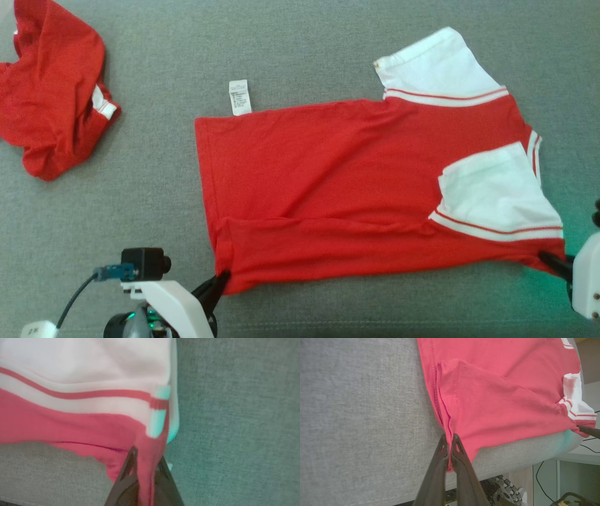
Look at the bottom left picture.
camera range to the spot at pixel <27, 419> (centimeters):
12.5
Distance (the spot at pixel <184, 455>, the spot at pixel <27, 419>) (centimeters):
10.8
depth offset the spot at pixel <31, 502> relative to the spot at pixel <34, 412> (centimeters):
2.6
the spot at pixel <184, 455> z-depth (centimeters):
12.3
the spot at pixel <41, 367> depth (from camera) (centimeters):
11.8
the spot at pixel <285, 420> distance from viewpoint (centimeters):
11.0
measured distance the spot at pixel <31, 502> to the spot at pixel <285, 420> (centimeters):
19.3
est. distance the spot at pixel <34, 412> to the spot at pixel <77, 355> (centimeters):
4.8
